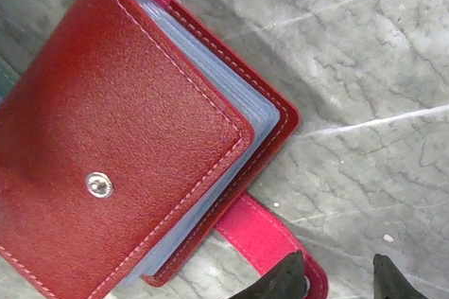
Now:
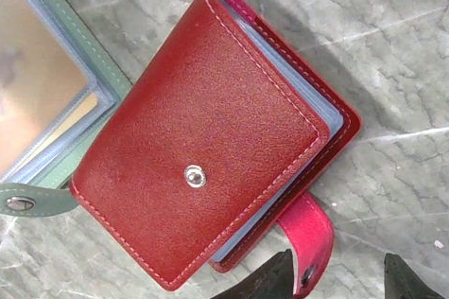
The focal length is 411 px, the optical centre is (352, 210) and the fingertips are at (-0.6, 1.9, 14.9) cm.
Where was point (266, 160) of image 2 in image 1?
[182, 165]
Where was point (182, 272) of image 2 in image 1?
[90, 297]
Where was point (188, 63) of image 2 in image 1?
[83, 55]
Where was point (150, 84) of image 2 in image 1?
[38, 80]
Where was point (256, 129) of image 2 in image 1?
[168, 129]
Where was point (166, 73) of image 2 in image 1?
[57, 66]
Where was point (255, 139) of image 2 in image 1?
[168, 141]
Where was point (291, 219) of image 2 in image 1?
[232, 224]
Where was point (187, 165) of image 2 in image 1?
[89, 172]
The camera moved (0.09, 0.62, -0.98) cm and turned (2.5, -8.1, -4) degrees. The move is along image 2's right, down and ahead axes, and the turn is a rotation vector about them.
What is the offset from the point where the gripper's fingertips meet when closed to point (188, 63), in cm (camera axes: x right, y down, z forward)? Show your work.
In image 1: (83, 55)
Lens distortion: too large to triangulate
Depth ≈ 14.1 cm
Right of the camera = (x - centre x) · depth / focal length = (188 - 352) · 14.1 / 411 = -5.6 cm
Down from the camera = (y - centre y) · depth / focal length = (63 - 210) · 14.1 / 411 = -5.0 cm
Offset = (right, down, depth) - fingertips = (-5.6, -5.0, 14.1) - (-0.6, 1.9, 14.9) = (-5.0, -6.9, -0.8) cm
Would closing now pinch that exact spot? no
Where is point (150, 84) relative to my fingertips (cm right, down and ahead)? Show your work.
In image 1: (38, 80)
Lens distortion: too large to triangulate
Depth ≈ 14.9 cm
Right of the camera = (x - centre x) · depth / focal length = (150 - 352) · 14.9 / 411 = -7.3 cm
Down from the camera = (y - centre y) · depth / focal length = (84 - 210) · 14.9 / 411 = -4.6 cm
Offset = (right, down, depth) - fingertips = (-7.3, -4.6, 14.9) - (-0.6, 1.9, 14.9) = (-6.7, -6.5, 0.0) cm
Would closing now pinch that exact spot? no
